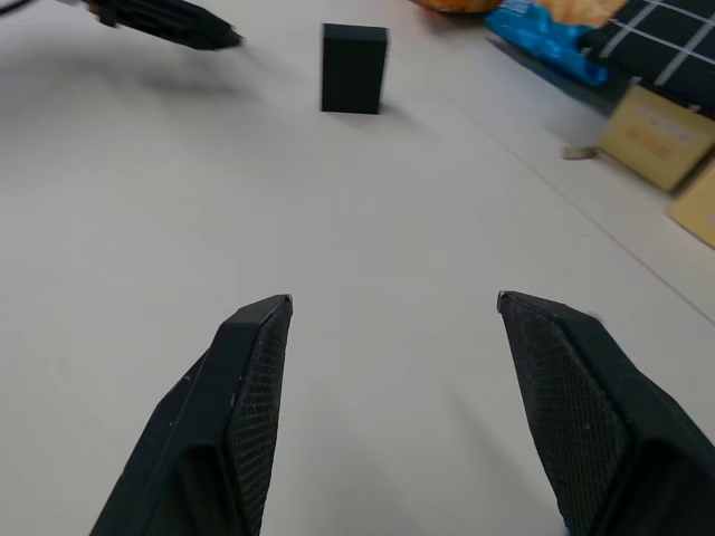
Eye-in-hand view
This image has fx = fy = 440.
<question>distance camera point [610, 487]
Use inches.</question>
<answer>Around 2.4 inches.</answer>
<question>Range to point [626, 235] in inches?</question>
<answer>Around 11.0 inches.</answer>
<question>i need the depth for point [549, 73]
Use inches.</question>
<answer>Around 15.7 inches.</answer>
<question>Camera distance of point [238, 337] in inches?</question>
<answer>Around 2.9 inches.</answer>
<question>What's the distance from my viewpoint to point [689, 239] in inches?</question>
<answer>Around 11.0 inches.</answer>
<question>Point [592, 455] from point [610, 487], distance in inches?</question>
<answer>Around 0.2 inches.</answer>
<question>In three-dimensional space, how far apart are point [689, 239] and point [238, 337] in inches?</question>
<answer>Around 12.4 inches.</answer>
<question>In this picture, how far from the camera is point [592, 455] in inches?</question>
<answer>Around 2.5 inches.</answer>
